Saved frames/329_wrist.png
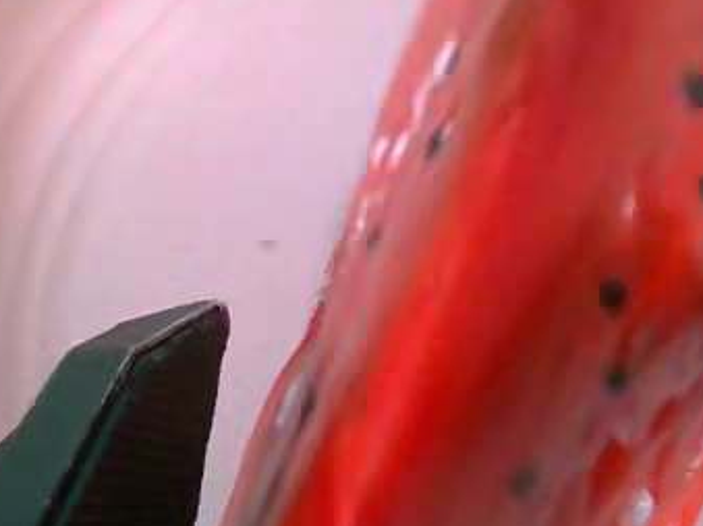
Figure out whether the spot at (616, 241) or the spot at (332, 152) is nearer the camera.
spot at (616, 241)

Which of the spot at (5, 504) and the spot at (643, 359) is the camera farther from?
spot at (643, 359)

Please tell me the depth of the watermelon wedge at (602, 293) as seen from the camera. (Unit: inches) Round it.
3

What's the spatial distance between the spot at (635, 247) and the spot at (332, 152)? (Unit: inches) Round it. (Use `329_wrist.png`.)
3

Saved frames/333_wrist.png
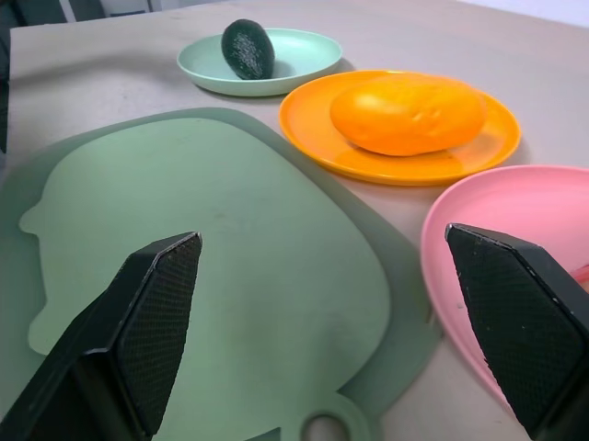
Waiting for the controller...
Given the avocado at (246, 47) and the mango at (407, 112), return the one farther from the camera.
avocado

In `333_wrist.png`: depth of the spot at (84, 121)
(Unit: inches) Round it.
14

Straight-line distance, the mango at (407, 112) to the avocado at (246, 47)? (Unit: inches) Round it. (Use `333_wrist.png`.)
8

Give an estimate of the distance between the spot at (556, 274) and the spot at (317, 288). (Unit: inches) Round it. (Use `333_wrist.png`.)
5

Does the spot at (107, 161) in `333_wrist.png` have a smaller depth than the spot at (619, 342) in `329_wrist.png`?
nope

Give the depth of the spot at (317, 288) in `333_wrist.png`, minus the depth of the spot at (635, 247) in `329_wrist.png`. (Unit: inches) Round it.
4

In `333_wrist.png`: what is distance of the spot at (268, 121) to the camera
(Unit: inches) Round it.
13

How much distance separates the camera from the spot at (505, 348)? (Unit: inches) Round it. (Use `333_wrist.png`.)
3

